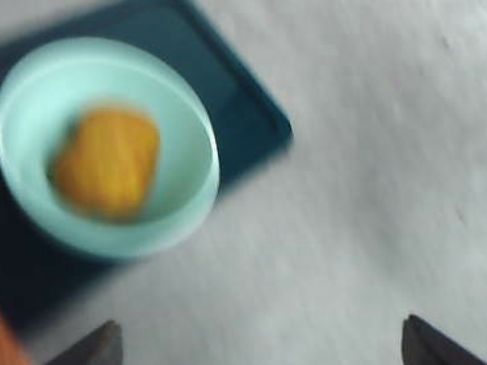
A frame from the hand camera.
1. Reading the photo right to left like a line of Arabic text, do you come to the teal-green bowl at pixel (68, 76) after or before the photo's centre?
after
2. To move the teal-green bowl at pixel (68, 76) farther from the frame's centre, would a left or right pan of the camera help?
right
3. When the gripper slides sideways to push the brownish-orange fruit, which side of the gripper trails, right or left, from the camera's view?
right
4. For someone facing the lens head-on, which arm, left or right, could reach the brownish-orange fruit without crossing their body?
right
